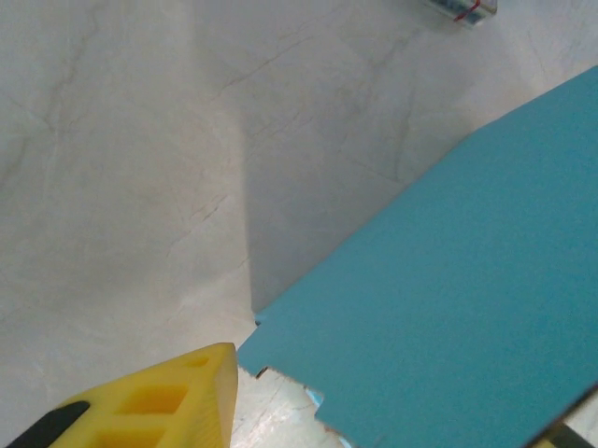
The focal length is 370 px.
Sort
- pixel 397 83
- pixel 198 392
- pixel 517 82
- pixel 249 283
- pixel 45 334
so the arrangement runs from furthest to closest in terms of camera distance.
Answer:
pixel 517 82 → pixel 397 83 → pixel 249 283 → pixel 45 334 → pixel 198 392

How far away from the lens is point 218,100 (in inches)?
6.95

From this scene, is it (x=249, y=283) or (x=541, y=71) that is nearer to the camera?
(x=249, y=283)

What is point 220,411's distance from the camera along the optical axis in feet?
0.233

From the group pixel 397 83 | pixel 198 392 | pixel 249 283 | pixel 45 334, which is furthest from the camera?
pixel 397 83

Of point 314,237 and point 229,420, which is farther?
point 314,237

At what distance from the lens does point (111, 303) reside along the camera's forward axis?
148 millimetres

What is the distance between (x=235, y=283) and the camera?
171 millimetres

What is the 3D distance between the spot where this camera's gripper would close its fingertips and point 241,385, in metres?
0.088

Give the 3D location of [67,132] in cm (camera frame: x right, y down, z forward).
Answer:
(-9.2, -3.8, 14.8)

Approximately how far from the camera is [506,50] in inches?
11.02

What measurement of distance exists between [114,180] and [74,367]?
76 millimetres

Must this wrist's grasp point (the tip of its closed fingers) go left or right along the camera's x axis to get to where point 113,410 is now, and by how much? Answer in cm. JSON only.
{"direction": "left", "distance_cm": 3.2}

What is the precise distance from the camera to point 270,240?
18.1 centimetres

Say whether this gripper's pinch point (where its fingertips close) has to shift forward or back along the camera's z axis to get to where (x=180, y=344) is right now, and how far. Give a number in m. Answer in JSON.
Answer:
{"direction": "forward", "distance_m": 0.065}

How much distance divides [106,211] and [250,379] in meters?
0.098

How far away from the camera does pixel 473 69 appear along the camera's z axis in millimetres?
261

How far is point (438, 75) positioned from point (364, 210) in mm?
115

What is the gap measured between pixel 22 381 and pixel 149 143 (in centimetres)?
10.4

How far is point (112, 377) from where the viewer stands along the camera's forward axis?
0.146m

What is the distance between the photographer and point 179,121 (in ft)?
0.550

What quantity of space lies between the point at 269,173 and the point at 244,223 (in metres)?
0.029

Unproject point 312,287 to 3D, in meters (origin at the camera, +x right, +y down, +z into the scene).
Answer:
(0.008, 0.026, 0.155)

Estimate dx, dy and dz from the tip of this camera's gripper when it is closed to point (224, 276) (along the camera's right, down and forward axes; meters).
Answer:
(-0.033, -0.011, 0.077)

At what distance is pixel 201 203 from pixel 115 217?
1.43 inches

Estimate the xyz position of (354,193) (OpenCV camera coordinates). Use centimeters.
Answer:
(3.4, -1.8, 20.5)

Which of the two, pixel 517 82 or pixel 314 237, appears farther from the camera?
pixel 517 82
